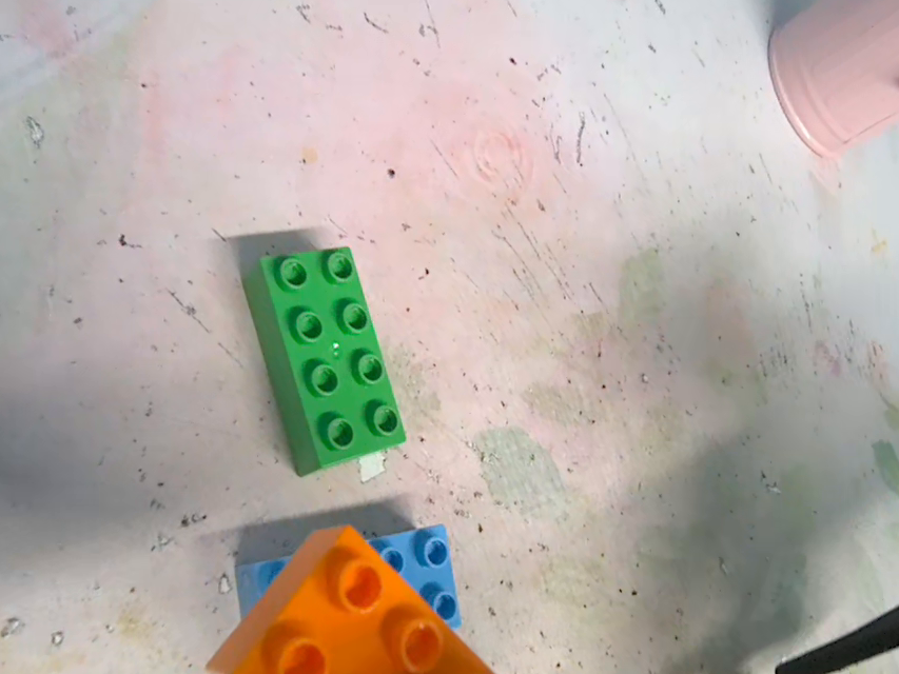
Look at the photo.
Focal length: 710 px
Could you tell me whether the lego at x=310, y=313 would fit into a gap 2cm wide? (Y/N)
N.
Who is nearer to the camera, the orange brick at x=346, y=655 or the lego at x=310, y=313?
The orange brick, I think.
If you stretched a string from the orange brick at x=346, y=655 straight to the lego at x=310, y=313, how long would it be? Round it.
Just about 0.12m.
